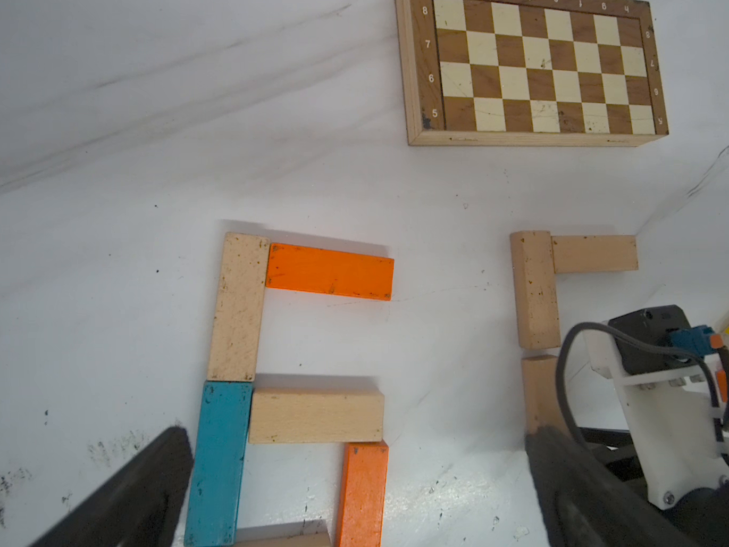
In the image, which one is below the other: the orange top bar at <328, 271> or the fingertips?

the fingertips

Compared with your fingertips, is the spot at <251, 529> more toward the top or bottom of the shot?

bottom

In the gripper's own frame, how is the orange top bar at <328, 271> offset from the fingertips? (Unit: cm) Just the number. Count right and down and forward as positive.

[-2.4, 4.0, 15.4]

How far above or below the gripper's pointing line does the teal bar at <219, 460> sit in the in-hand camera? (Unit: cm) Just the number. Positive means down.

12.3

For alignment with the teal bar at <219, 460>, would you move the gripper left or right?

left

